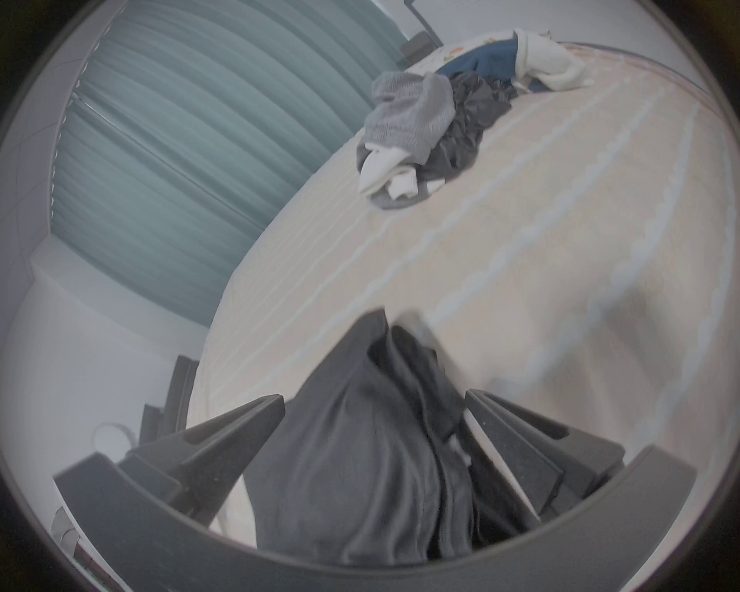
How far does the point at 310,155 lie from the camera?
1154 mm

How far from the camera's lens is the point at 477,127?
219 mm

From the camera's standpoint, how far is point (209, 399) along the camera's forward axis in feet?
1.604

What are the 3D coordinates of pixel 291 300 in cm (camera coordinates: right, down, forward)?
(-14.6, 0.7, 35.5)

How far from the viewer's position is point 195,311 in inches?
73.49

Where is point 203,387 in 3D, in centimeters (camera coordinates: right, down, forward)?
(-65.6, 35.7, 60.2)

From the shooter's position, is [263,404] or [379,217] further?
[379,217]

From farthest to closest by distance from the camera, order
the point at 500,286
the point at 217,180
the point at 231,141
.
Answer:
the point at 217,180 > the point at 231,141 > the point at 500,286

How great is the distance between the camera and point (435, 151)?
193 millimetres

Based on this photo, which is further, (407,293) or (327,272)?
(327,272)

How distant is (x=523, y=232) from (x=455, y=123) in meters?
0.172

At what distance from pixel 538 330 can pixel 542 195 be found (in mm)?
126

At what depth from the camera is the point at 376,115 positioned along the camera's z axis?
0.626 ft

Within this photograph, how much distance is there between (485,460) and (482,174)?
26.6 cm

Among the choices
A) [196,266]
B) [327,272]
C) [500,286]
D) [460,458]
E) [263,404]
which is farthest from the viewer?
[196,266]

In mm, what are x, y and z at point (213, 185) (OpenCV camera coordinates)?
(-1133, -806, 1100)

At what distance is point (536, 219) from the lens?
130 millimetres

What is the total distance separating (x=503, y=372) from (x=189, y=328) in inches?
112.29

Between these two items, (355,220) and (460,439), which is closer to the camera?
(460,439)

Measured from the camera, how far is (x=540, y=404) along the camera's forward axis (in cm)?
8.4

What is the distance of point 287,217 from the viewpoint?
31.67 inches

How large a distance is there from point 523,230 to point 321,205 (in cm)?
50.8

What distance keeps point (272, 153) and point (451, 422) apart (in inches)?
62.66
